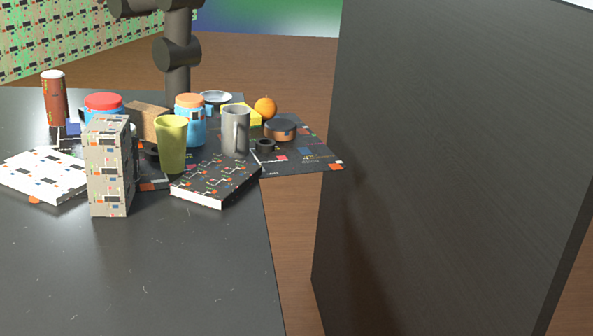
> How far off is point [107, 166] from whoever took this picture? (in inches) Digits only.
36.5
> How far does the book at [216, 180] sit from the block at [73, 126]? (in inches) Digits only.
17.3
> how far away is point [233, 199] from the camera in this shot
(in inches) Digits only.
41.9
